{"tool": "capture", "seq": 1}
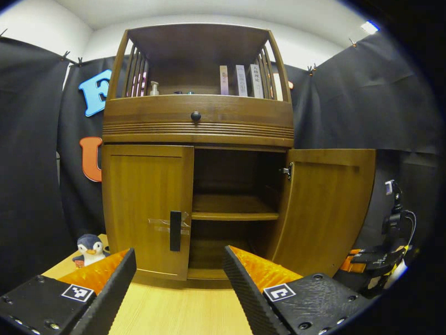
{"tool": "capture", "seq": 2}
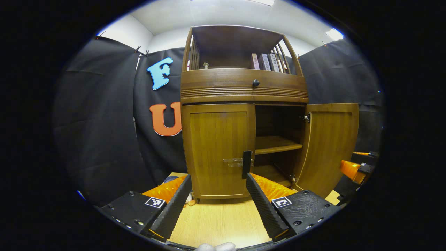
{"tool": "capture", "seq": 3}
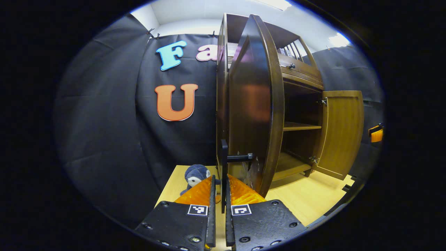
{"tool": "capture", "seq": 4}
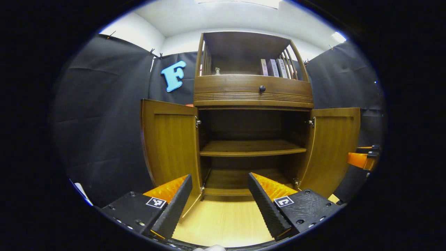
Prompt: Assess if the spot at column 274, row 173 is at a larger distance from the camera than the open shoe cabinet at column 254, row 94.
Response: yes

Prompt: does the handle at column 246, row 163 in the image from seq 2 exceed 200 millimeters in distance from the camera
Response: yes

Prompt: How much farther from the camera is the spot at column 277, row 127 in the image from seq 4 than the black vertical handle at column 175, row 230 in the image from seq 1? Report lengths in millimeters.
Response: 321 millimeters

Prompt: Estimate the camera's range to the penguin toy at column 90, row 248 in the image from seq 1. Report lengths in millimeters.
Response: around 409 millimeters

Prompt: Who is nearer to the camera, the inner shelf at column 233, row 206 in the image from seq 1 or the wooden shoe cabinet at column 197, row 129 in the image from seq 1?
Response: the wooden shoe cabinet

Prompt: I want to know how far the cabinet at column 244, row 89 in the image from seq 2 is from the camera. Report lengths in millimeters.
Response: around 370 millimeters

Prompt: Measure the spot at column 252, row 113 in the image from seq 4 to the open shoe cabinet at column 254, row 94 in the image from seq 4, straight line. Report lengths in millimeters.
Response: around 366 millimeters

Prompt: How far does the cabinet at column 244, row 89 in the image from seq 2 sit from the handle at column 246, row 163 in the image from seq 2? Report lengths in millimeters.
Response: around 307 millimeters

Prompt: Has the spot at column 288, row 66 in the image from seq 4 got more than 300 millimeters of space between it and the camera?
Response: yes

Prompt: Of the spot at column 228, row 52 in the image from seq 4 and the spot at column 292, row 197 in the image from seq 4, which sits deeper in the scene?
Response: the spot at column 228, row 52 in the image from seq 4

